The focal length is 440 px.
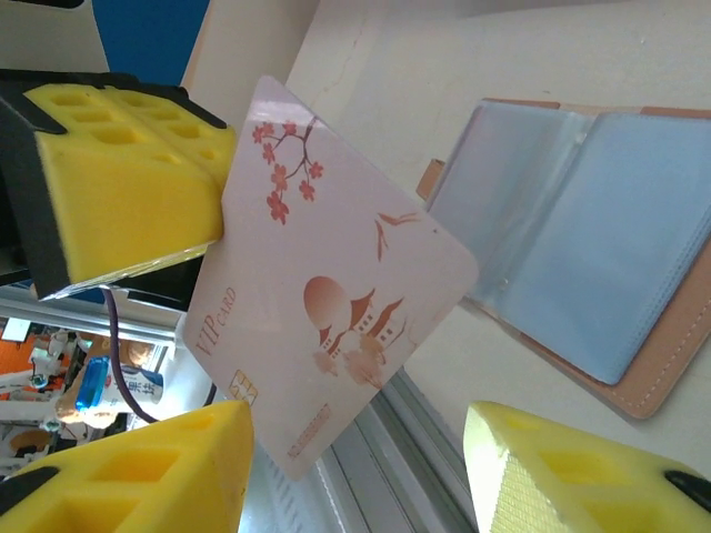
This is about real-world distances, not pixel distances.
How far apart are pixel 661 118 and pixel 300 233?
15.6 centimetres

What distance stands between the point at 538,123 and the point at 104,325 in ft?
2.250

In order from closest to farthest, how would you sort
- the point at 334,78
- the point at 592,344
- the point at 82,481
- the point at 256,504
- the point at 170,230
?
1. the point at 82,481
2. the point at 170,230
3. the point at 592,344
4. the point at 256,504
5. the point at 334,78

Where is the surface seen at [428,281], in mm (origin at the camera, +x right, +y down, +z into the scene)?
(13, 3, 75)

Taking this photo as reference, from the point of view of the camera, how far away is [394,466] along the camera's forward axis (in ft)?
0.770

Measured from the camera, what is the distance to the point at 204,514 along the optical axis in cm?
6.7

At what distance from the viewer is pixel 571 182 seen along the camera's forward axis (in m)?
0.191

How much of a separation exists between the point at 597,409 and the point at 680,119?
0.109 meters

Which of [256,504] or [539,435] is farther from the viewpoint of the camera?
[256,504]

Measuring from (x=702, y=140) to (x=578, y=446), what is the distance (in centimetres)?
13.4

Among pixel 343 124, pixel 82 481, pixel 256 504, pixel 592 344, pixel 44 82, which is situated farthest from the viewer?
pixel 343 124

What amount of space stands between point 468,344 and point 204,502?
0.170 m

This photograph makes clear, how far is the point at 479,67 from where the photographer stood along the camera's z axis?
0.270 metres

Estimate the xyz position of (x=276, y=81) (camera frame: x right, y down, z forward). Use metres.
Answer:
(-0.014, -0.034, 0.080)

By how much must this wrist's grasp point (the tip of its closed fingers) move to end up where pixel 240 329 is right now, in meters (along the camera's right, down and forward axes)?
(-0.029, -0.018, 0.012)

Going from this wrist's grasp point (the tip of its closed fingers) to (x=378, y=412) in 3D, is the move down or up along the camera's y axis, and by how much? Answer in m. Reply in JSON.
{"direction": "down", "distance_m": 0.053}

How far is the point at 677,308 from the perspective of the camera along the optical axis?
142mm

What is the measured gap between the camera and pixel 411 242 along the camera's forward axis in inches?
2.93

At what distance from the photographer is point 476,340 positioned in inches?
8.40

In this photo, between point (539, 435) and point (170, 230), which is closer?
point (539, 435)

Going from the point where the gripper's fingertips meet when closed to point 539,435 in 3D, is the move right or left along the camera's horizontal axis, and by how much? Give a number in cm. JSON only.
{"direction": "right", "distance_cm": 3.0}

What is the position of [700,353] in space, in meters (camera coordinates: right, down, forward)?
(0.109, 0.027, 0.136)

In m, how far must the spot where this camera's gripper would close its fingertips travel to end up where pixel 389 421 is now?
0.165

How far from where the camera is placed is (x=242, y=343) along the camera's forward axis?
107mm

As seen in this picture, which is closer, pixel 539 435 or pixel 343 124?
pixel 539 435

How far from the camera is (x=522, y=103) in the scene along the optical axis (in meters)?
0.231

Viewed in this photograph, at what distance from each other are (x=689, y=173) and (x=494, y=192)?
9.2 centimetres
